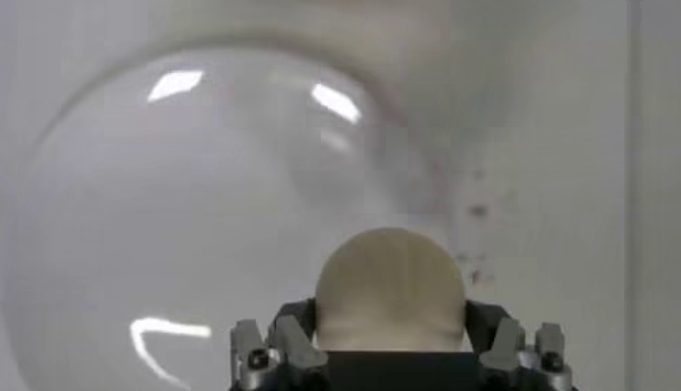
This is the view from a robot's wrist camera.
Please report the distance between the lens and the spot at pixel (x=257, y=290). In inches, please. A rough figure will do. Just the number.

14

Could you estimate how far the spot at pixel (x=183, y=75) is from the camera? In inches, please. A rough figure will do. Just the number.

13

What depth would a depth sensor at the camera report for the spot at pixel (x=275, y=198)? In inches, please. A rough figure will do. Just the number.

14

how far away is the spot at pixel (x=244, y=287) from the camera in this shot
In inches, please. A rough figure will do. Just the number.

14

Now find how far the spot at pixel (x=275, y=198) is from the spot at pixel (x=215, y=222). In inches, please. A rough figure will do. Just the number.

2

The spot at pixel (x=286, y=88) and the spot at pixel (x=183, y=75): distance? In inches, please. A rough figure will do. Just the number.

3

Determine whether the spot at pixel (x=215, y=222) is located at a distance greater than 7 in from the camera.

yes

Q: distance between the spot at pixel (x=577, y=146) and the spot at pixel (x=257, y=290)? In inches, please. A rough figure will do. Just the number.

12

